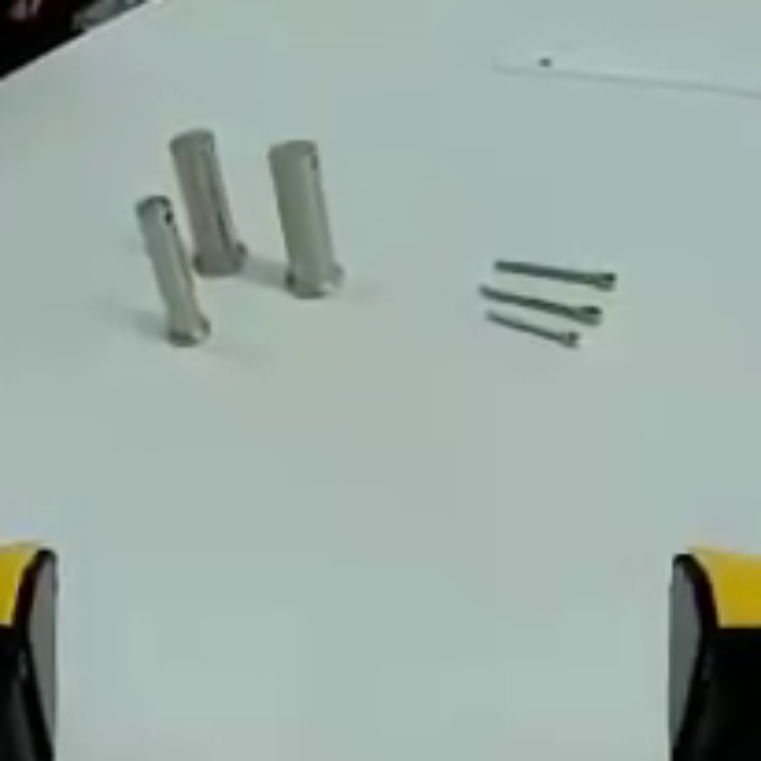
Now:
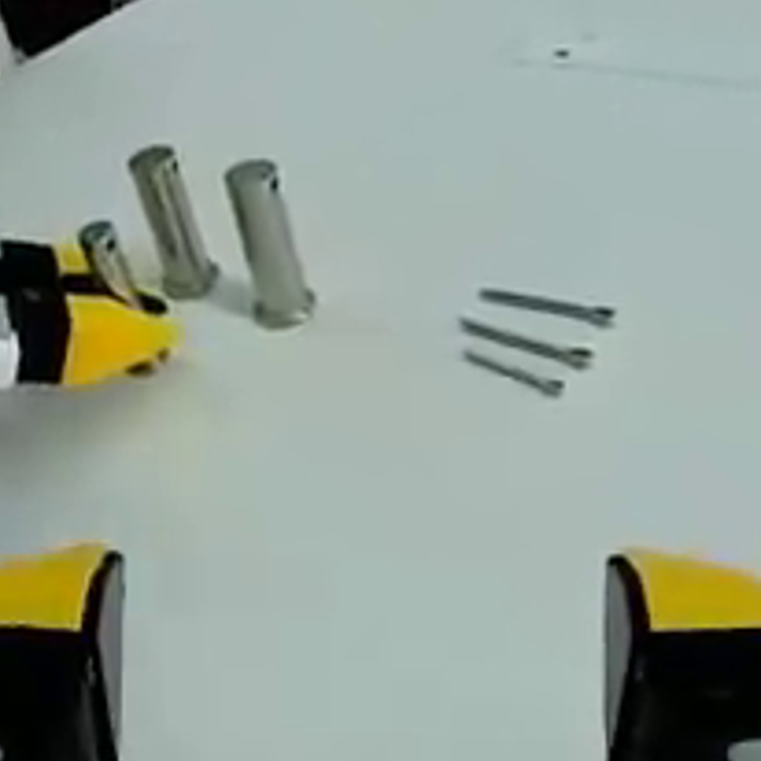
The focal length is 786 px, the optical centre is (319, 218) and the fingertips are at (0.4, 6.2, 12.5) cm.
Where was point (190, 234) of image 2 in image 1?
[223, 214]
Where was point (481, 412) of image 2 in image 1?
[505, 374]
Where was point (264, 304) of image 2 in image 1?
[296, 277]
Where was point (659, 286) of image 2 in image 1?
[654, 265]
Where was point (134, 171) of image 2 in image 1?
[175, 153]
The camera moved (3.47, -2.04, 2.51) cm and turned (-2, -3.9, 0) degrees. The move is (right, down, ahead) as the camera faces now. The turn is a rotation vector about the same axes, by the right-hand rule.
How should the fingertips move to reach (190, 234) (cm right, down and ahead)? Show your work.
In image 1: (223, 214)
Lens distortion: small
Without the rotation = (223, 214) rotated by (2, 3.9, 0) degrees = (277, 187)
Disparity in x = 277 - 190 = 87 px
Pixels from centre = 277 - 319 = -42 px
Depth = (focal length * move right - pixels from centre * move ahead) / disparity = (786 * 3.47 - (-42) * 2.51) / 87 = (2727.42 - (-105.42)) / 87 = 2832.84 / 87 = 32.6 cm
Right of the camera = (x - centre x) * depth / focal length = (190 - 319) * 32.6 / 786 = -5.4 cm
Down from the camera = (y - centre y) * depth / focal length = (234 - 218) * 32.6 / 786 = 0.7 cm
Offset = (right, down, depth) - fingertips = (-5.4, 0.7, 32.6) - (0.4, 6.2, 12.5) = (-5.8, -5.5, 20.1) cm
Between the fingers? no
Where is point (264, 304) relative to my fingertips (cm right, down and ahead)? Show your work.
In image 1: (296, 277)
Lens distortion: small
Without the rotation = (296, 277) rotated by (2, 3.9, 0) degrees = (350, 249)
Disparity in x = 350 - 264 = 86 px
Pixels from centre = 350 - 319 = 31 px
Depth = (focal length * move right - pixels from centre * move ahead) / disparity = (786 * 3.47 - 31 * 2.51) / 86 = (2727.42 - 77.81) / 86 = 2649.61 / 86 = 30.8 cm
Right of the camera = (x - centre x) * depth / focal length = (264 - 319) * 30.8 / 786 = -2.2 cm
Down from the camera = (y - centre y) * depth / focal length = (304 - 218) * 30.8 / 786 = 3.4 cm
Offset = (right, down, depth) - fingertips = (-2.2, 3.4, 30.8) - (0.4, 6.2, 12.5) = (-2.6, -2.8, 18.3) cm
Between the fingers? no
